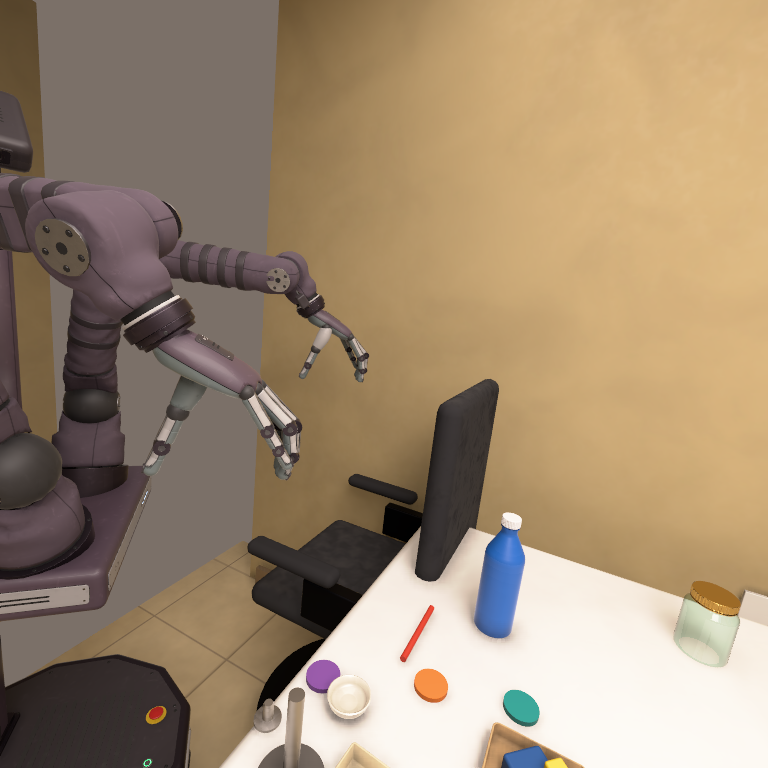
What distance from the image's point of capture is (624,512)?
1292mm

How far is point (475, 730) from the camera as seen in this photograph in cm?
64.3

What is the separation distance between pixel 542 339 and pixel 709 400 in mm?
465

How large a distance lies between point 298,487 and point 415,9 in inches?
69.92

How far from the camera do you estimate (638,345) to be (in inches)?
47.91

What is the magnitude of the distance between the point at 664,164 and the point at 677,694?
3.990ft

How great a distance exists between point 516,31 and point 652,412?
117.6 cm

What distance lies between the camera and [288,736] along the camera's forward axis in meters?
0.523

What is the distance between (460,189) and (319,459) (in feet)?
3.755

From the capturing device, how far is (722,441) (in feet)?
3.809

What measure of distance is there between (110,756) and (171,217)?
1.271 m

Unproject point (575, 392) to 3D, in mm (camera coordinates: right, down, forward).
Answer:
(587, 26, 1306)

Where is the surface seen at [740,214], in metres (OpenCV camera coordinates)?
(0.905, -0.430, 1.081)

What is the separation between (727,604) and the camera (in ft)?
2.623

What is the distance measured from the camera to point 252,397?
0.415 meters

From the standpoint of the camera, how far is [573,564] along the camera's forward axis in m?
1.103

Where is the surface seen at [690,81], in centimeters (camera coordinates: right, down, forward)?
(78.3, -77.3, 108.8)

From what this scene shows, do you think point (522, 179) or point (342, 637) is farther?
point (522, 179)

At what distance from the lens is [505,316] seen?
53.81 inches

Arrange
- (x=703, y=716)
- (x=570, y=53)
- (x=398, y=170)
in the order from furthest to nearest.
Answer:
1. (x=398, y=170)
2. (x=570, y=53)
3. (x=703, y=716)

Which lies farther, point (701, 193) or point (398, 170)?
point (398, 170)

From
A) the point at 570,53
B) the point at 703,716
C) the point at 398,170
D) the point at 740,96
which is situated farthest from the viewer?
the point at 398,170

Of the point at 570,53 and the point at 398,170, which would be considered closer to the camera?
the point at 570,53
